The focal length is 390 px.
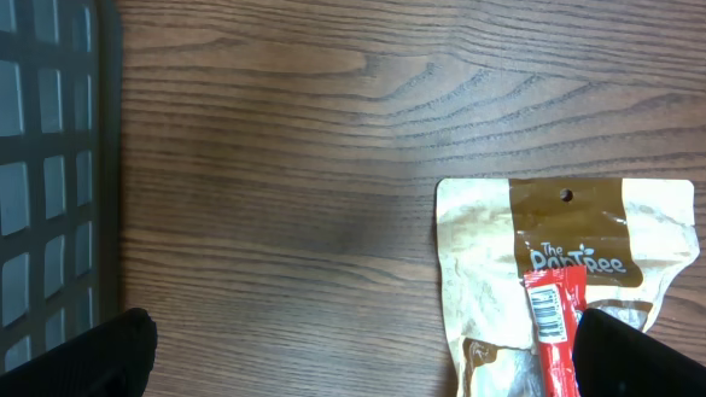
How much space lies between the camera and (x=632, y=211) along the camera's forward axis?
23.5 centimetres

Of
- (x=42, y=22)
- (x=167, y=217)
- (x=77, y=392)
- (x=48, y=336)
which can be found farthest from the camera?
(x=167, y=217)

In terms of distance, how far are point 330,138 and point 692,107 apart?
217 mm

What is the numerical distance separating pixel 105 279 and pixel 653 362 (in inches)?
9.91

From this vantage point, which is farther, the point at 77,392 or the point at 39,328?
the point at 39,328

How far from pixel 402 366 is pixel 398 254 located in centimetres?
8.0

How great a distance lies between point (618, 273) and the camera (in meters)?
0.229

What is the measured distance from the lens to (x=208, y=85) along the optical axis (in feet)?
0.764

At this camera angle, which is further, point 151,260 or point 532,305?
point 151,260

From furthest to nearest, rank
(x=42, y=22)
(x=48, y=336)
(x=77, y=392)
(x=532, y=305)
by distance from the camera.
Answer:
(x=532, y=305) > (x=48, y=336) > (x=42, y=22) > (x=77, y=392)

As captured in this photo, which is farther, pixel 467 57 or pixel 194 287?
pixel 194 287

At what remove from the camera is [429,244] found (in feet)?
0.816

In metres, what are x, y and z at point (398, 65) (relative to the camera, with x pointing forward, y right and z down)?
(0.228, 0.027, -0.078)

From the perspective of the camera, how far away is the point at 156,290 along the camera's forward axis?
0.853 feet

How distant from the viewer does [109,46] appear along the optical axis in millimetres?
215

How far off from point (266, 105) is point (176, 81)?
0.180 ft

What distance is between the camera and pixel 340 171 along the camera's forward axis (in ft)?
0.792

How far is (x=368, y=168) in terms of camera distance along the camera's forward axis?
24.0 cm

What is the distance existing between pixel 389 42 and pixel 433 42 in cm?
2.6

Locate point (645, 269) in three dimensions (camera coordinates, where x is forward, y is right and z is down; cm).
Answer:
(22.8, 17.2, 4.2)

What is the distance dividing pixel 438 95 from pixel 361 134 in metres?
0.051

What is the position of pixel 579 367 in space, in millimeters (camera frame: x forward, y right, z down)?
(83, 49, 36)

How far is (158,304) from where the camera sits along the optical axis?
0.262 m
